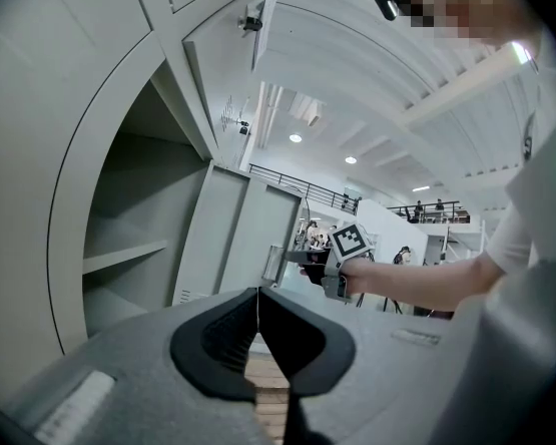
Check which of the door at (232, 236) and the shelf at (123, 255) is farther from the camera.
the door
Which sits in front relative to the camera, the surface at (269, 96) or the surface at (216, 231)?
The surface at (216, 231) is closer to the camera.
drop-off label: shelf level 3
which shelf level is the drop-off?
The drop-off is shelf level 3.
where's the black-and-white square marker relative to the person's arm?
at the hand end of the arm
How far back from the lens is the surface at (290, 83) in inches?
It's about 44.6 inches away.
camera distance: the surface at (358, 210) less than the surface at (168, 199)?
Nope.
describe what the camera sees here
A wide-angle view past black gripper tips shows an open grey cabinet on the left and a person's outstretched arm on the right, in a large room with a white ceiling and a railed upper level.
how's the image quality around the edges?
fisheye distortion, dark corners
